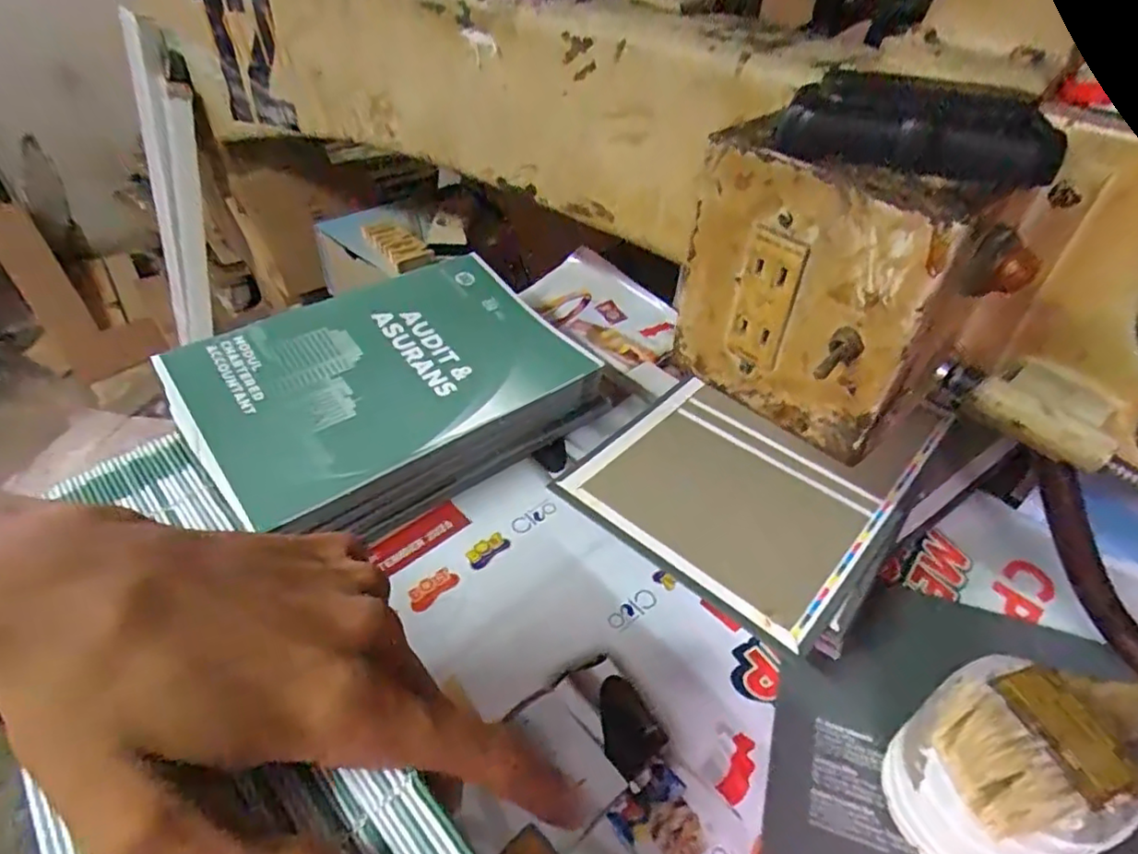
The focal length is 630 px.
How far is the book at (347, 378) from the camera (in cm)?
54.0
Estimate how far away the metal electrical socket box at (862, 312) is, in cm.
30.7
